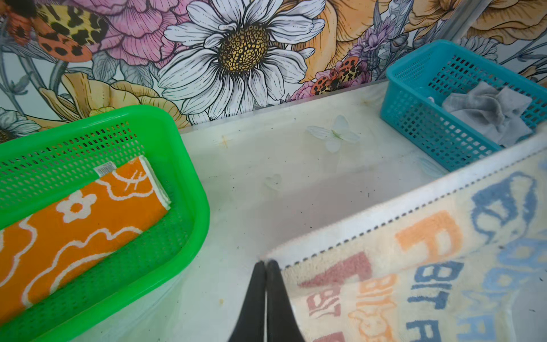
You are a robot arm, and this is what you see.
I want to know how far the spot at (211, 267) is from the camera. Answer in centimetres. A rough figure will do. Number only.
29
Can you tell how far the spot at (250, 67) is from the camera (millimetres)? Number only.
402
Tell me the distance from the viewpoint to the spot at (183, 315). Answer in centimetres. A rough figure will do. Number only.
26
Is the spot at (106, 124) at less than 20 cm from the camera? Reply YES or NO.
NO
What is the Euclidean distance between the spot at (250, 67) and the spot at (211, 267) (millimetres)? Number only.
356
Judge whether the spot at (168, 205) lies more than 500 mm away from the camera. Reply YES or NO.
NO
